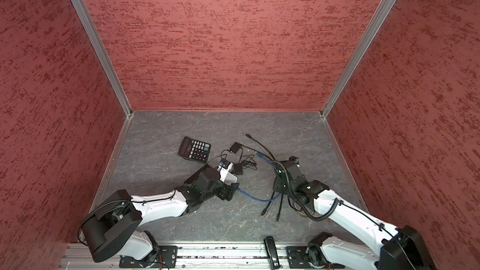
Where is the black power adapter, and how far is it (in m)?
(237, 146), 1.064 m
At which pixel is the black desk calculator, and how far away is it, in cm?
(190, 149), 103.2 cm
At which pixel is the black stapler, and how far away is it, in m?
(270, 247), 0.745 m
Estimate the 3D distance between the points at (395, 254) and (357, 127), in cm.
73.7
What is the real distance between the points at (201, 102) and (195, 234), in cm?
71.6
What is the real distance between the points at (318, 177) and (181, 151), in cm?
67.2
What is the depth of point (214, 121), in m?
1.194
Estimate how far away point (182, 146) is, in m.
1.037
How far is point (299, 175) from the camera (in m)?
0.667
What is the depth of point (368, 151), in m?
0.923
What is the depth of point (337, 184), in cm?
95.1
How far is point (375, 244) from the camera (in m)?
0.456
